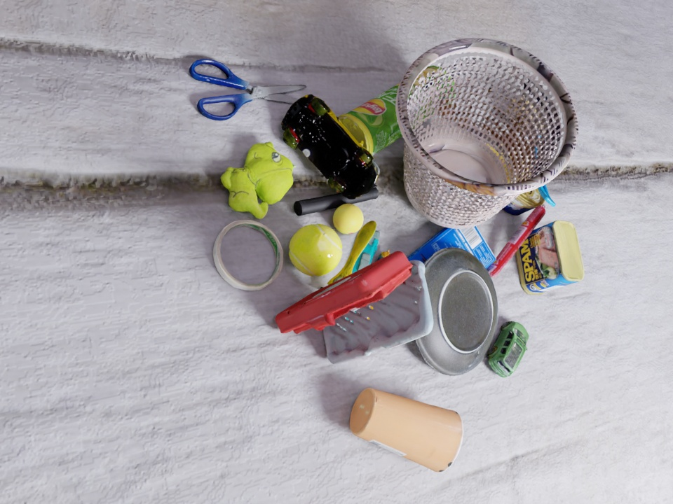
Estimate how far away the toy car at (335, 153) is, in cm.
83.9
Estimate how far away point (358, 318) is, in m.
0.665
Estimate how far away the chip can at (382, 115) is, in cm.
92.5
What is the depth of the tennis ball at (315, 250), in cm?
79.0
